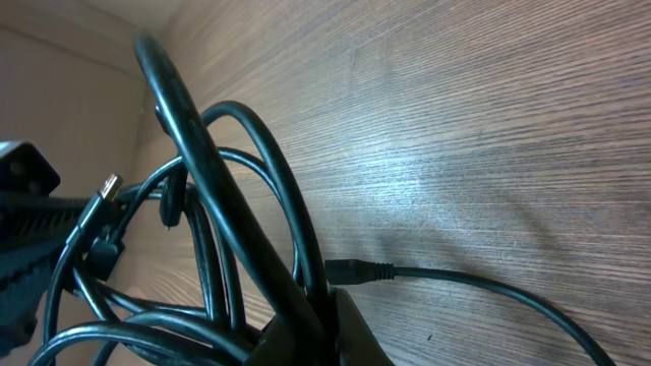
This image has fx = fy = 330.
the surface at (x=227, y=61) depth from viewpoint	0.45 m
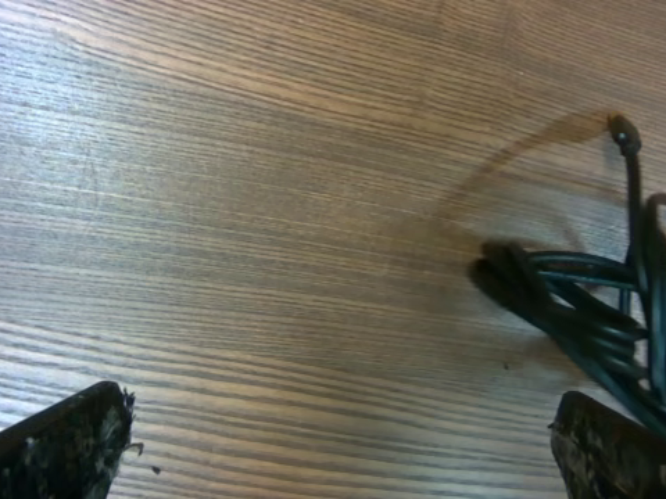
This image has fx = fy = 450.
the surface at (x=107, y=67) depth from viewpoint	0.20 m
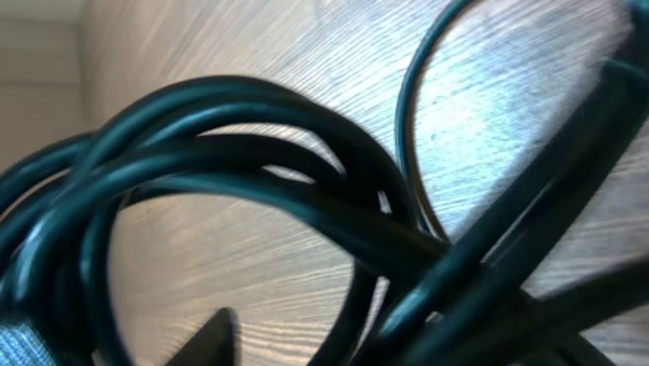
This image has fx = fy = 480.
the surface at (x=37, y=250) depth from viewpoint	0.08 m
